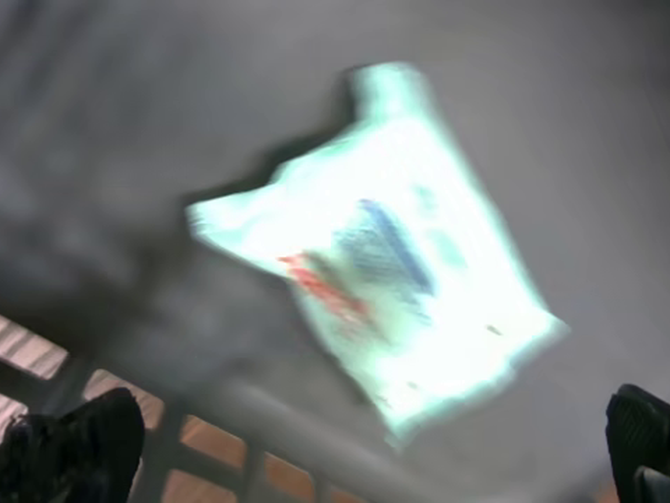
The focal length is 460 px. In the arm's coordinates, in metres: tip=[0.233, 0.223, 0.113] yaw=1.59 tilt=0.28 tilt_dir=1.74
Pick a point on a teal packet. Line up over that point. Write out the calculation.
Teal packet: at (370, 224)
Spot straight below the gripper: (313, 255)
Offset right in the picture ≈ 0.022 m
Offset up in the picture ≈ 0.011 m
Picture right, in the arm's axes = (cos(yaw), sin(yaw)) = (cos(1.59), sin(1.59)) = (-0.019, 1.000)
Picture up, in the arm's axes = (-sin(yaw), cos(yaw)) = (-1.000, -0.019)
Move = offset right × picture right + offset up × picture up = 0.022 × (-0.019, 1.000) + 0.011 × (-1.000, -0.019) = (-0.011, 0.022) m
Target = tip + move = (0.233, 0.223) + (-0.011, 0.022) = (0.222, 0.245) m
Distance to move = √((-0.011)² + 0.022²) = 0.025 m
Lined up already (within 0.02 m)? 0.025 ≥ 0.02, so no
